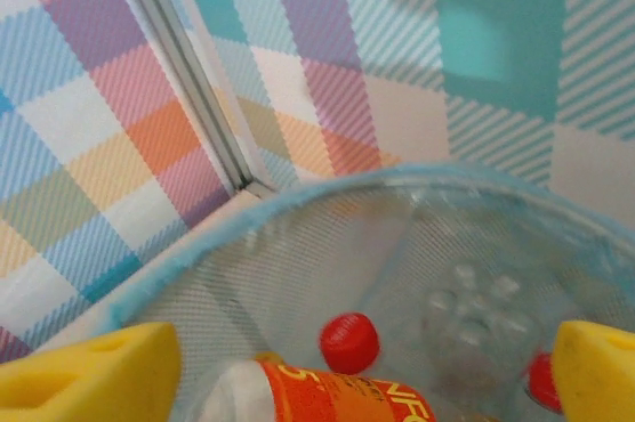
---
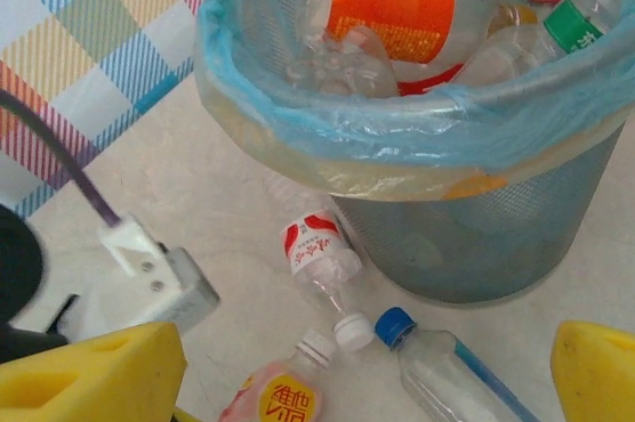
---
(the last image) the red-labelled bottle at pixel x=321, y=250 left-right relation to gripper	left
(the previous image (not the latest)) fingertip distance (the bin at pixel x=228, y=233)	15.6 centimetres
